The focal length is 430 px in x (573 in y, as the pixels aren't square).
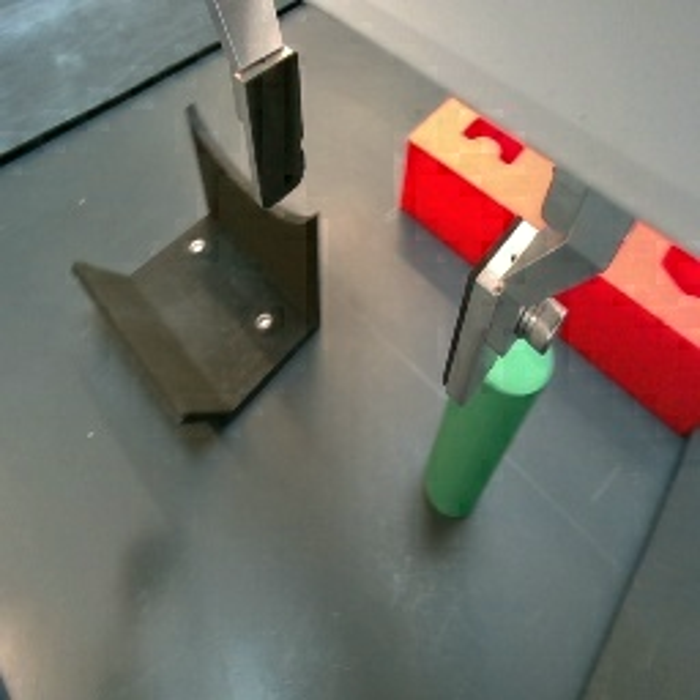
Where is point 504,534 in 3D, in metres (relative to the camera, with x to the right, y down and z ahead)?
(0.090, 0.077, 0.235)

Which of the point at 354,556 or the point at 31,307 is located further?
the point at 31,307

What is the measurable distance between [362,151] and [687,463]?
11.52 inches

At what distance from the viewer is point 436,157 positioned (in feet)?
0.99

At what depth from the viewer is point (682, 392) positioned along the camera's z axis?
0.25 metres

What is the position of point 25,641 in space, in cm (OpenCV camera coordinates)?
(-15.5, 10.7, 20.7)

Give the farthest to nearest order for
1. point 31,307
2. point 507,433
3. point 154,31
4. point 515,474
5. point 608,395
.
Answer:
1. point 154,31
2. point 31,307
3. point 608,395
4. point 515,474
5. point 507,433

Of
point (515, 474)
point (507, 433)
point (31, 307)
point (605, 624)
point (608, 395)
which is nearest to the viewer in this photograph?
point (507, 433)

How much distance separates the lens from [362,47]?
0.47 metres

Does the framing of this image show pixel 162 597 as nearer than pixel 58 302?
Yes

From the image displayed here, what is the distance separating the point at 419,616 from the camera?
216mm

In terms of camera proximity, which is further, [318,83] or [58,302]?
[318,83]

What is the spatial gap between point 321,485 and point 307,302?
0.09 m

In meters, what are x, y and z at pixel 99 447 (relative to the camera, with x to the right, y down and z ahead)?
(-0.144, 0.044, 0.252)

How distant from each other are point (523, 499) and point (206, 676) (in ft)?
0.60

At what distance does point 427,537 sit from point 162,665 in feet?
0.47

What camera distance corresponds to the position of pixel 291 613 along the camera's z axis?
8.47 inches

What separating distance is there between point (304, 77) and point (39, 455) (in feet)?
1.14

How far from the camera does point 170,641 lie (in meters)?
0.21

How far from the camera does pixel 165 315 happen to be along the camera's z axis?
0.943 ft

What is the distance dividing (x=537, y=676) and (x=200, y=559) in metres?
0.17

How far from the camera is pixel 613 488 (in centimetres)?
24.8

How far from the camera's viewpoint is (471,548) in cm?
23.1
